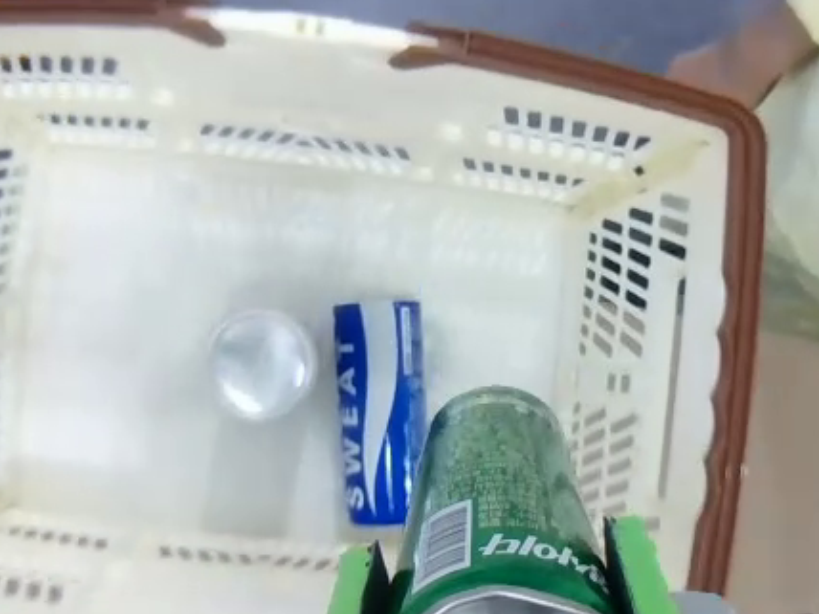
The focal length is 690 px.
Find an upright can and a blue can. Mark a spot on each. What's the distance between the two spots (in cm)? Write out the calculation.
Upright can: pixel (263, 362), depth ≈ 39.6 cm
Blue can: pixel (377, 406), depth ≈ 39.1 cm
Gap across the image ≈ 7.4 cm
Depth gap = 39.6 - 39.1 = 0.5 cm
Total distance = √(gap across the image² + depth gap²) = √(7.4² + 0.5²) = 7.4 cm
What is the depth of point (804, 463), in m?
0.556
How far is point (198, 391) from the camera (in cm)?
40.4
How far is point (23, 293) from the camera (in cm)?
36.9
